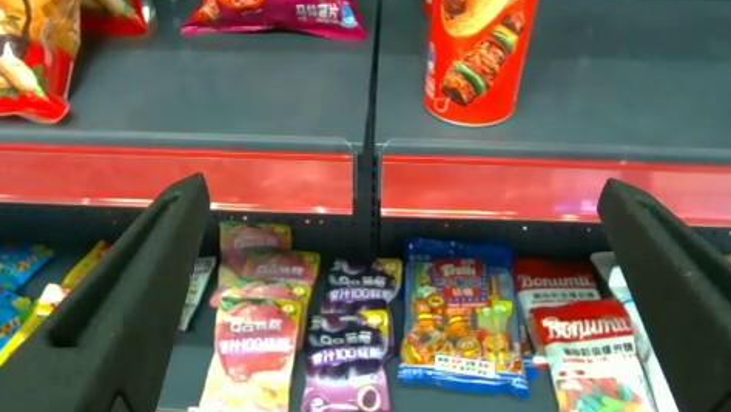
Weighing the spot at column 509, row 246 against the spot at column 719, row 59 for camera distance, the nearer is the spot at column 719, row 59.
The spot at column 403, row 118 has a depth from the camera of 35.1 cm.
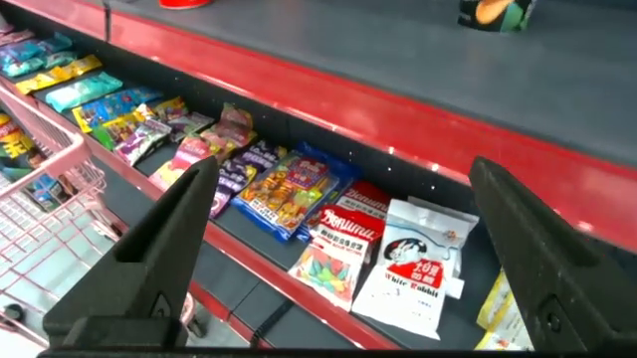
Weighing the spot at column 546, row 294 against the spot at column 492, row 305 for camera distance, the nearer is the spot at column 546, row 294.
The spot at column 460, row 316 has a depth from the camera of 53.8 cm.
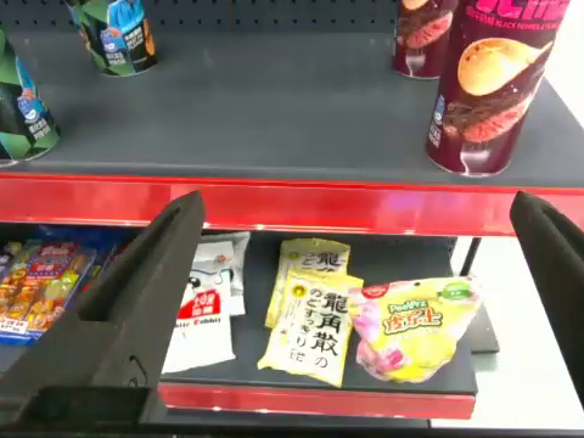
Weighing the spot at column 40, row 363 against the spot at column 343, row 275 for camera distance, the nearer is the spot at column 40, row 363.
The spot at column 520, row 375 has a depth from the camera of 106.5 cm.
